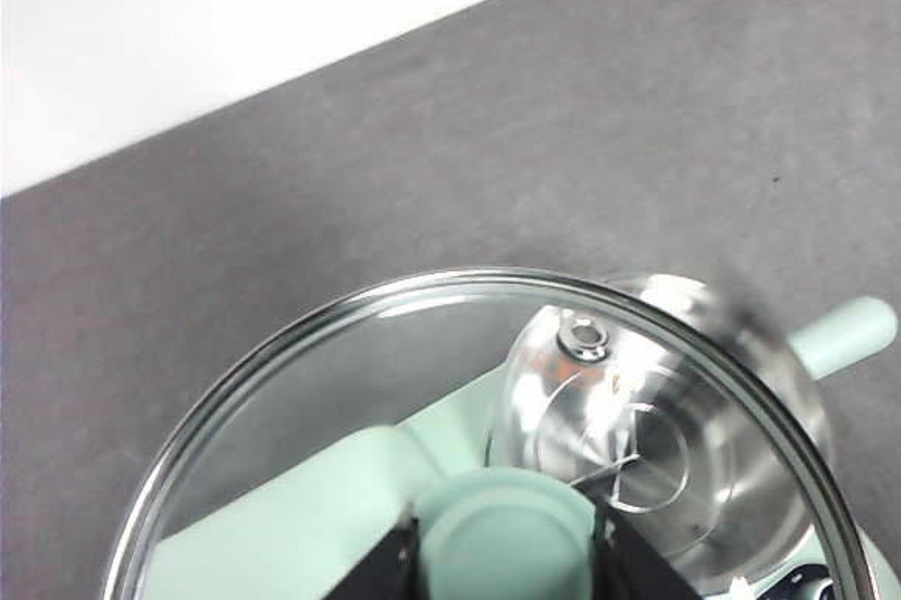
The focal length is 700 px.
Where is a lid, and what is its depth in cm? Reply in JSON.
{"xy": [456, 428], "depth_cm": 39.3}
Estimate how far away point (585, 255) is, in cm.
52.4
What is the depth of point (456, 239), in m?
0.518
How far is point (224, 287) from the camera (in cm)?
48.5
